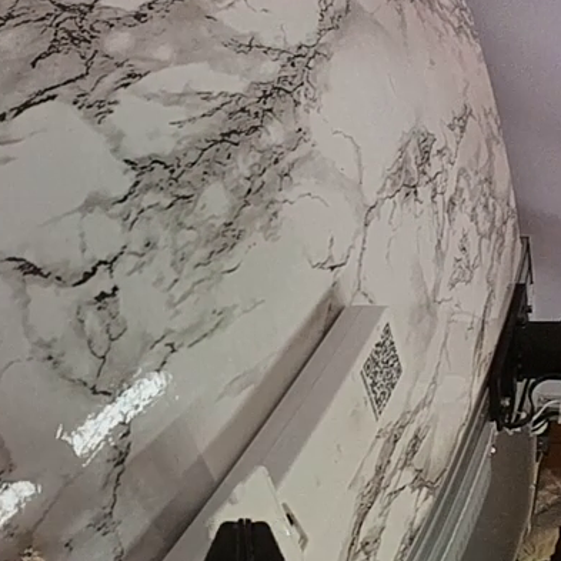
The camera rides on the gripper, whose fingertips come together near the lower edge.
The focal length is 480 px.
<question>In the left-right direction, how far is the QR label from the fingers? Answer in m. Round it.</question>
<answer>right by 0.05</answer>
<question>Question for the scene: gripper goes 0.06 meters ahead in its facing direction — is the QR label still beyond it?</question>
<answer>yes</answer>
